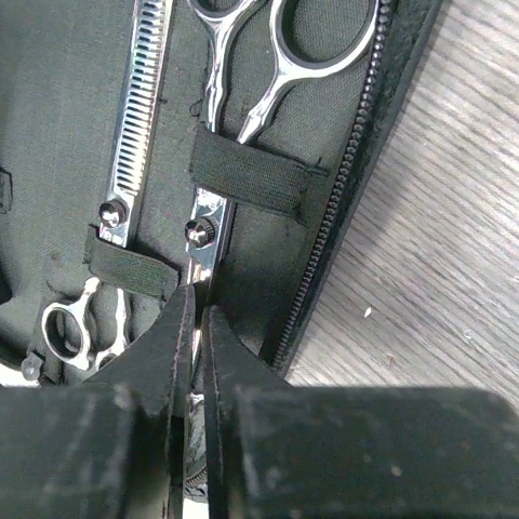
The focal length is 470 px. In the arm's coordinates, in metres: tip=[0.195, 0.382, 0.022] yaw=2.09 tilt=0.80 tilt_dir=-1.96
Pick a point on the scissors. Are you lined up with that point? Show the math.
Scissors: at (208, 229)
Where the gripper would land, going straight down: (208, 308)
Gap right in the image ≈ 0.006 m
Gap up in the image ≈ 0.029 m
Image right, in the arm's axes = (cos(yaw), sin(yaw)) = (cos(2.09), sin(2.09)) = (-0.496, 0.868)
Image up, in the arm's axes = (-sin(yaw), cos(yaw)) = (-0.868, -0.496)
Move = gap right × image right + gap up × image up = 0.006 × (-0.496, 0.868) + 0.029 × (-0.868, -0.496) = (-0.028, -0.009) m
Target = tip + move = (0.195, 0.382) + (-0.028, -0.009) = (0.167, 0.373) m
Distance to move = √((-0.028)² + (-0.009)²) = 0.029 m
Lined up (within 0.02 m)? 0.029 ≥ 0.02, so no
